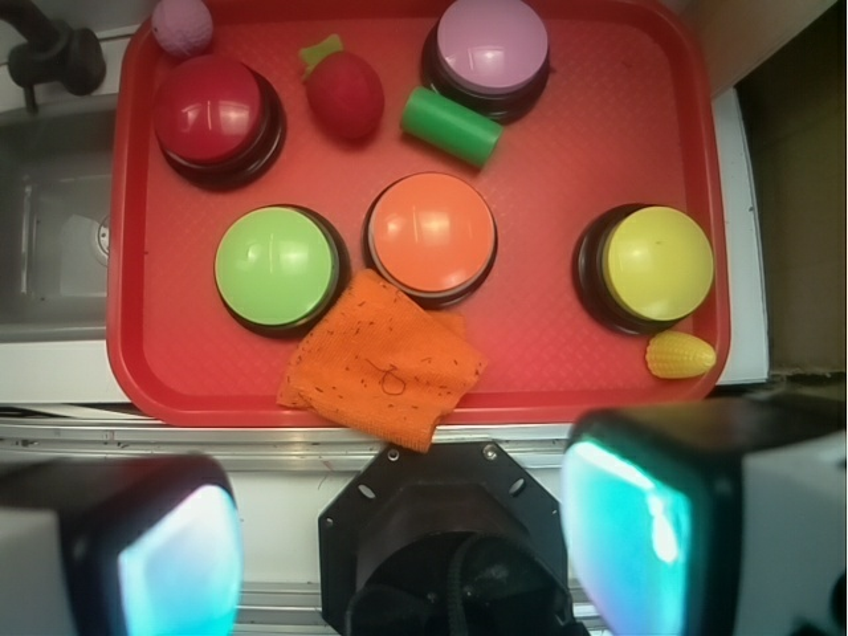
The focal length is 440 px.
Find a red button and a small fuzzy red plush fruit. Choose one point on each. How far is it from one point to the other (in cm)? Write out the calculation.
Red button: pixel (208, 110), depth ≈ 26.2 cm
Small fuzzy red plush fruit: pixel (343, 94), depth ≈ 26.4 cm
Offset in the image plane ≈ 8.4 cm
Depth offset = 26.4 - 26.2 = 0.2 cm
Total distance = sqrt(offset in the image plane^2 + depth offset^2) = sqrt(8.4^2 + 0.2^2) = 8.4 cm
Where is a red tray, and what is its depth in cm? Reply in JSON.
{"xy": [557, 134], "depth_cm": 30.1}
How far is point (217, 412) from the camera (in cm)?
27.7
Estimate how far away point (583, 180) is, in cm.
29.9
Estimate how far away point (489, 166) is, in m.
0.30
